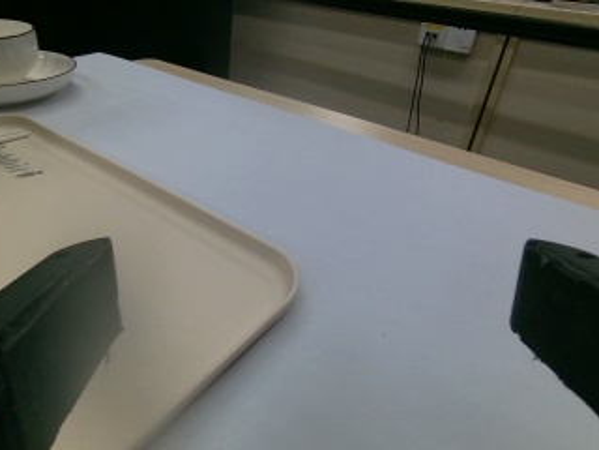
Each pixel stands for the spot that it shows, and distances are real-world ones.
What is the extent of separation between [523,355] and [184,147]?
0.32m

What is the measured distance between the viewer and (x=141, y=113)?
449 millimetres

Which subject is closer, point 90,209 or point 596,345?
point 596,345

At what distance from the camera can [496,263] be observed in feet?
0.93

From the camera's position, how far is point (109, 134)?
399 mm

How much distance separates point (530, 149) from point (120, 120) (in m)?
1.36

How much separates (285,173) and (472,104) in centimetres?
125.5

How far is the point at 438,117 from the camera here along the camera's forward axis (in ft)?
4.84

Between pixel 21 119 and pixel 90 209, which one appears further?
pixel 21 119

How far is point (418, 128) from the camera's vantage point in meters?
1.53

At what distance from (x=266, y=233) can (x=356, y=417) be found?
0.14 metres

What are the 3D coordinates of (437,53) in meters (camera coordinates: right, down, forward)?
(0.459, -0.574, 1.383)

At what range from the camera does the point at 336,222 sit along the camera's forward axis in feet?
1.01

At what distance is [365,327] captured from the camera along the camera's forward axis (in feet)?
0.74

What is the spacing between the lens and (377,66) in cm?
149.6

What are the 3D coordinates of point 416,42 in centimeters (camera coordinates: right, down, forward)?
(39.4, -61.8, 139.5)

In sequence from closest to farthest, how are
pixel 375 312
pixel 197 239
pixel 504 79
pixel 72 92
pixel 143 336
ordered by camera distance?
pixel 143 336
pixel 375 312
pixel 197 239
pixel 72 92
pixel 504 79

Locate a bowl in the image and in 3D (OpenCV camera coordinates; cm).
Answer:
(8,38), at (-30.5, -19.5, 40.6)
